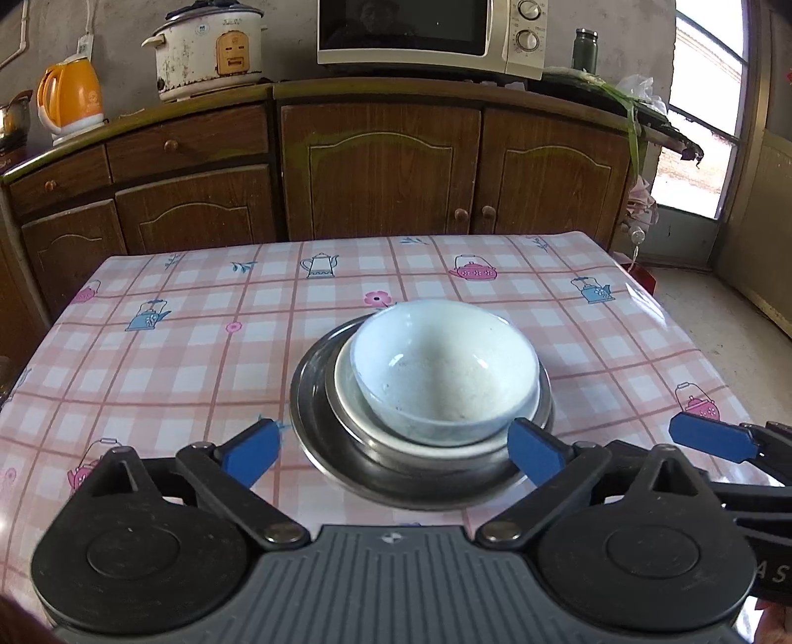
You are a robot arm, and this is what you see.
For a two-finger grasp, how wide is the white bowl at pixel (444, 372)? The white bowl at pixel (444, 372): about 4.8 inches.
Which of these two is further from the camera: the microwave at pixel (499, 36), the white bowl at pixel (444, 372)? Probably the microwave.
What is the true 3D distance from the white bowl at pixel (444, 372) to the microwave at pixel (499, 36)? Straight line: 27.0 inches.
